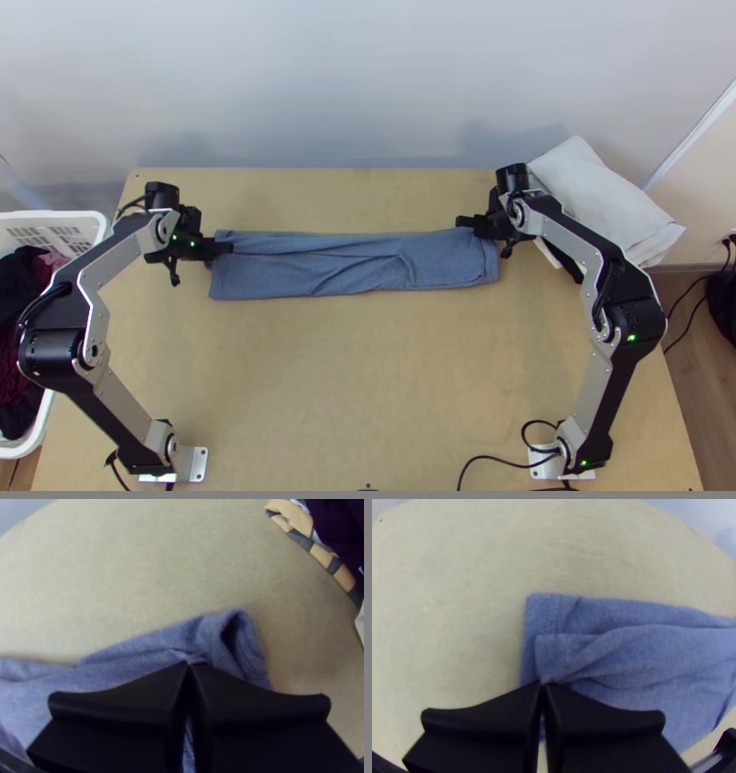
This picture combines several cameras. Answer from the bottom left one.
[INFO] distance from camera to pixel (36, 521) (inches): 7.2
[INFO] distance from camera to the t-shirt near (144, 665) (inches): 4.7
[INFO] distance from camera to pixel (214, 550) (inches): 4.9
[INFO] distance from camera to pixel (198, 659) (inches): 4.3
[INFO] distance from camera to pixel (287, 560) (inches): 4.4
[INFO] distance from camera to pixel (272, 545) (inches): 4.6
